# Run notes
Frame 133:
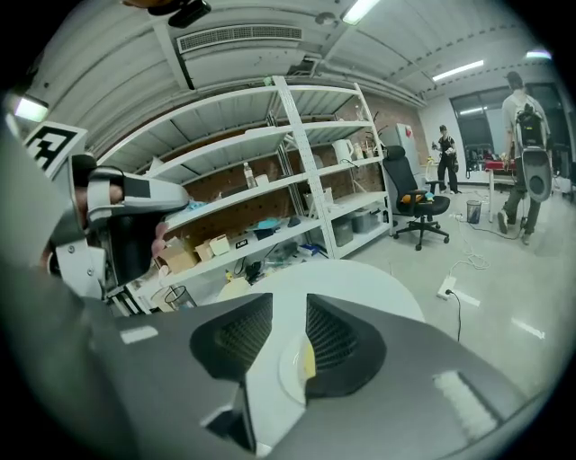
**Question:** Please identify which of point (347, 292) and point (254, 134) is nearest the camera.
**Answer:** Point (347, 292) is closer.

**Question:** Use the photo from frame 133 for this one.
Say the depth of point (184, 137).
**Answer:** Roughly 3.4 ft from the viewpoint.

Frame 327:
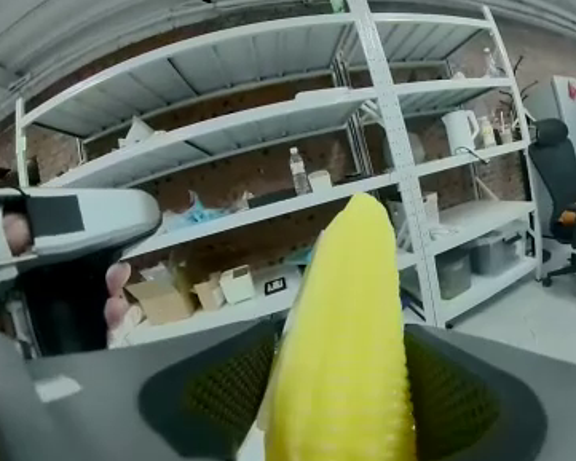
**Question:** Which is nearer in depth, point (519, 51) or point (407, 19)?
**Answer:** The nearer one is point (407, 19).

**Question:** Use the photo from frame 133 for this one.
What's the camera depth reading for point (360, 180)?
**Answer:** It's about 6.4 ft away.

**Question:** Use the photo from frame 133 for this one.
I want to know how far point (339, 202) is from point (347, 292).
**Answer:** Around 4.7 ft.

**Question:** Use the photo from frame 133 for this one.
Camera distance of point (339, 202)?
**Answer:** I'd say 5.2 ft.

